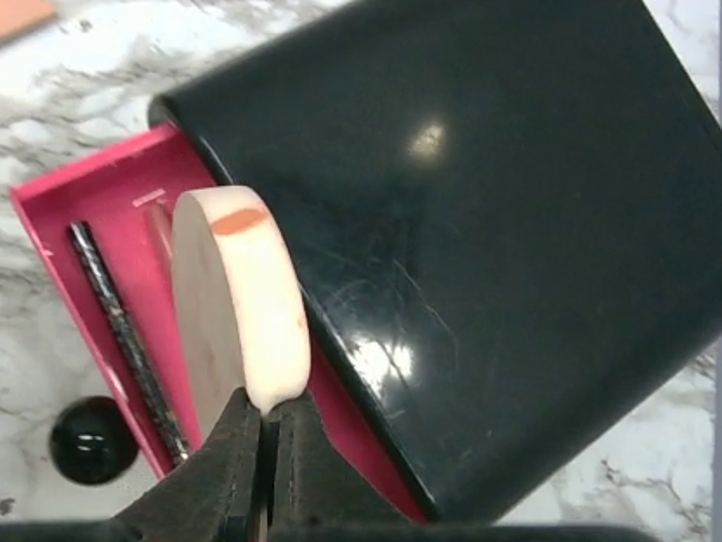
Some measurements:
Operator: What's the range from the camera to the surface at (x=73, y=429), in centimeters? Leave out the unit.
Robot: 21.0
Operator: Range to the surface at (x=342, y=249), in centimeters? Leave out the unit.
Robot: 22.5
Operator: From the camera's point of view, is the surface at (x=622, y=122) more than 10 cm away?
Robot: yes
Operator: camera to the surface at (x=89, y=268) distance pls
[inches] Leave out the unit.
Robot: 9.4
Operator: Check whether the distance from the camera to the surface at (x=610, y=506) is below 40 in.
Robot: yes
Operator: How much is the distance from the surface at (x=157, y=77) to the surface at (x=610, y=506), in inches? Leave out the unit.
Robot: 15.7
